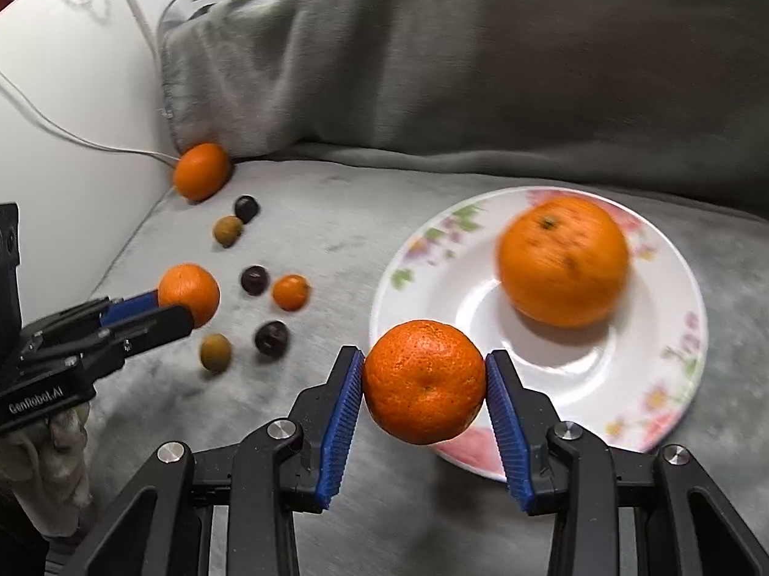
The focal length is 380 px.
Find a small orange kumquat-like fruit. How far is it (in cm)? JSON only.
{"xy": [292, 291], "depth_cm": 25.1}
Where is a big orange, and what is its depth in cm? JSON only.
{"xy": [203, 171], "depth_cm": 37.7}
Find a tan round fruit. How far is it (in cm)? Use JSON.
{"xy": [214, 353], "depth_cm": 23.0}
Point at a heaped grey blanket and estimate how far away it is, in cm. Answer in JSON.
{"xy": [539, 47], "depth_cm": 20.6}
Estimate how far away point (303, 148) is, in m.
0.38
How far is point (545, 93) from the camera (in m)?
0.23
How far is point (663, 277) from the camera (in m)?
0.18
